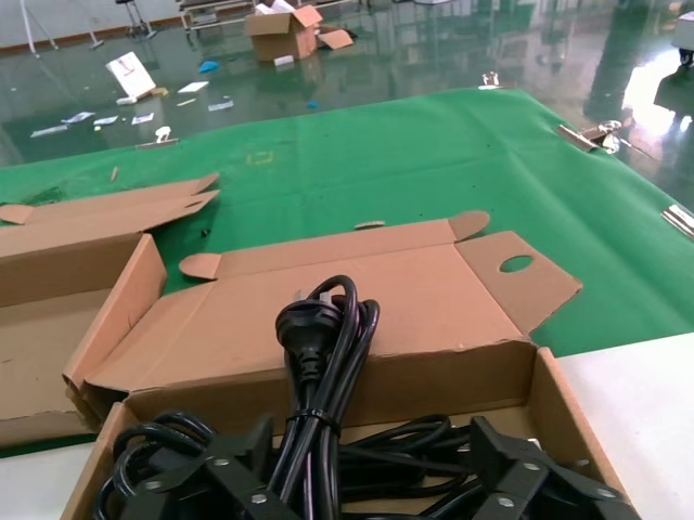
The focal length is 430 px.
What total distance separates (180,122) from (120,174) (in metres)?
2.823

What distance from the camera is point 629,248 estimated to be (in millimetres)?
373

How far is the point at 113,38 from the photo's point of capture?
6.309 meters

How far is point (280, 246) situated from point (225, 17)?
683.1 cm

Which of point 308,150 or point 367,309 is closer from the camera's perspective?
point 367,309

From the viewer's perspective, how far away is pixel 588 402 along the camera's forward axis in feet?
0.854

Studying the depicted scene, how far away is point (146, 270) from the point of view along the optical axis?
0.382 metres

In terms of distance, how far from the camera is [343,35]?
4.355 metres

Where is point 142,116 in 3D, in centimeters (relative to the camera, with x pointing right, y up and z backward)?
(-166.5, 118.0, -339.6)

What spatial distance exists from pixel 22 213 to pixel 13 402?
0.363 m

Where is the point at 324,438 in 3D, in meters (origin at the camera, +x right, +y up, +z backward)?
(-0.009, -0.067, -0.162)

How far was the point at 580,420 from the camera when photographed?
193mm

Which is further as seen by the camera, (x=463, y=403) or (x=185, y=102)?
(x=185, y=102)

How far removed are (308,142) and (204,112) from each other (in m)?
3.037

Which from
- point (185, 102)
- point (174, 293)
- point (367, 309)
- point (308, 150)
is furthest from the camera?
point (185, 102)

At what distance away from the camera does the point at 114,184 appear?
632mm

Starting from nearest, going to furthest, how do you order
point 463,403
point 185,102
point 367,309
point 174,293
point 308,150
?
1. point 367,309
2. point 463,403
3. point 174,293
4. point 308,150
5. point 185,102

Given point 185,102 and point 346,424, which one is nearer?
point 346,424

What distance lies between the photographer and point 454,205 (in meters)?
0.464

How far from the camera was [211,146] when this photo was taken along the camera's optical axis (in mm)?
699

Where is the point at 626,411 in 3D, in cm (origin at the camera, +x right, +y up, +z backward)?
(16.7, -8.9, -25.3)

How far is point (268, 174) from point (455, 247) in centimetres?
30.7

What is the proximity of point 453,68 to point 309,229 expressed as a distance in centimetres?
389.0
